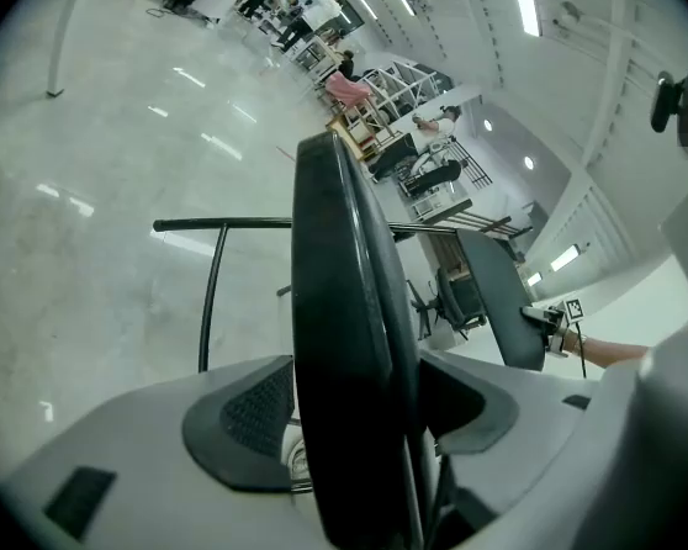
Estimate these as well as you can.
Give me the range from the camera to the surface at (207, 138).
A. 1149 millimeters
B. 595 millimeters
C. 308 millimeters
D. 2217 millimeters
B

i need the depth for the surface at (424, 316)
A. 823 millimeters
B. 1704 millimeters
B

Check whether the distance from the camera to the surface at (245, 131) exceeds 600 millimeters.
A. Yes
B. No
A

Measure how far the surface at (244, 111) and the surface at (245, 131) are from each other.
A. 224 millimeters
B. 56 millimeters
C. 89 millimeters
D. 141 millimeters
A

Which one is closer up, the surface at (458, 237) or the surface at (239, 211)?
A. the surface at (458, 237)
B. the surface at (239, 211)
A

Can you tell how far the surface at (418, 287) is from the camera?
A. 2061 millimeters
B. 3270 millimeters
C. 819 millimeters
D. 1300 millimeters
A

